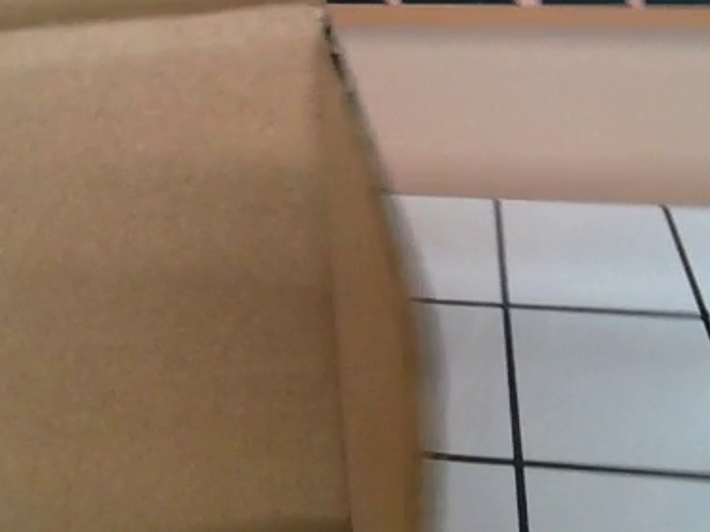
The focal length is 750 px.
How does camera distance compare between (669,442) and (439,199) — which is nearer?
(669,442)

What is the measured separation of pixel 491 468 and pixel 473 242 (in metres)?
0.16

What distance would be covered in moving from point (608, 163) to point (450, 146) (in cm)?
9.6

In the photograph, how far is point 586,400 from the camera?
0.34m

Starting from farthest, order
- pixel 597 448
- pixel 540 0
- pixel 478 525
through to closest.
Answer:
pixel 540 0, pixel 597 448, pixel 478 525

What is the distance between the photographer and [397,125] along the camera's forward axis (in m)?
0.46

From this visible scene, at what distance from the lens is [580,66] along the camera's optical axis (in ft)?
1.41

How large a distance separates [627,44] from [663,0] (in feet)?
0.09

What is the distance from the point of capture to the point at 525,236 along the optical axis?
43.8cm

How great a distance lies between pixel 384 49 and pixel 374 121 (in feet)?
0.15

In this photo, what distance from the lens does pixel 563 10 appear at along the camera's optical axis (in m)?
0.41

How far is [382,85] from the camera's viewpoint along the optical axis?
0.45 metres

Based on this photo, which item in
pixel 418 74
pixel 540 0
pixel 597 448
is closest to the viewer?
pixel 597 448

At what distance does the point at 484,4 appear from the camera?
414mm

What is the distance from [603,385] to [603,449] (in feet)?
0.12

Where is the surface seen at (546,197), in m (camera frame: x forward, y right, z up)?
(0.482, 0.121, 0.043)

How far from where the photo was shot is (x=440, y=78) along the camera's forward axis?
44.1 cm

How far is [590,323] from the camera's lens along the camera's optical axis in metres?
0.38

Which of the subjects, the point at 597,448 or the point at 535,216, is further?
the point at 535,216

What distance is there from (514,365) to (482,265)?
3.00 inches

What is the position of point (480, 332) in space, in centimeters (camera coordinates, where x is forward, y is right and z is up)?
(37.7, 6.3, -3.4)

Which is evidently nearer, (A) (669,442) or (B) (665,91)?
(A) (669,442)

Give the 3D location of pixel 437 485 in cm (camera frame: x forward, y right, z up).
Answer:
(30.9, 3.4, -9.2)
